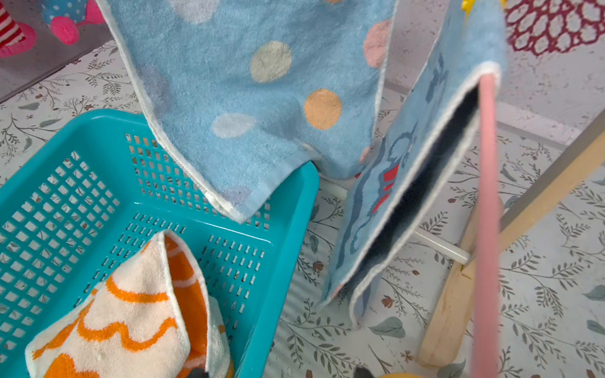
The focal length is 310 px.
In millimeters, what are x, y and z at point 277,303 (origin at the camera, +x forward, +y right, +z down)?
(207, -18, 73)

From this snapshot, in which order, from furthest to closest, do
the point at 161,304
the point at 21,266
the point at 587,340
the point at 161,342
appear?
the point at 587,340, the point at 21,266, the point at 161,304, the point at 161,342

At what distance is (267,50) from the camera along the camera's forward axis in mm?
297

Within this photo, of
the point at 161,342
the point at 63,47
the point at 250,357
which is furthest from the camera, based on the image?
the point at 63,47

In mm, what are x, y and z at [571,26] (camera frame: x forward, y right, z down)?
(435, 340, -191)

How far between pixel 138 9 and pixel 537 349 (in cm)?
43.1

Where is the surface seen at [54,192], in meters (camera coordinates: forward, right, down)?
(0.284, -0.240, 0.004)

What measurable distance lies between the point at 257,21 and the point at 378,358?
0.30 metres

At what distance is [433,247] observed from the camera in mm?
353

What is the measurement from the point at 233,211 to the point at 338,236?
0.13m

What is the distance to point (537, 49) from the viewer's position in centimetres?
46.6

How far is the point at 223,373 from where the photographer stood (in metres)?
0.25

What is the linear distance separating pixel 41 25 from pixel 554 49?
81.7 centimetres

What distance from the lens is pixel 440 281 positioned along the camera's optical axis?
337 mm

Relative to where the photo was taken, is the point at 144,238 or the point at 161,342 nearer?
the point at 161,342

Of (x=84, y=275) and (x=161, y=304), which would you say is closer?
(x=161, y=304)

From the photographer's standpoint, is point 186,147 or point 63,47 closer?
point 186,147

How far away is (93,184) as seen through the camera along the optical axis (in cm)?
32.2

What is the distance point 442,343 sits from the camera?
0.29m

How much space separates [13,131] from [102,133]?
0.854 ft

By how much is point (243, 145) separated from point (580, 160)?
0.24 metres

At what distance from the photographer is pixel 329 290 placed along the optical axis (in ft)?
0.89

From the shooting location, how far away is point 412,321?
1.016 feet
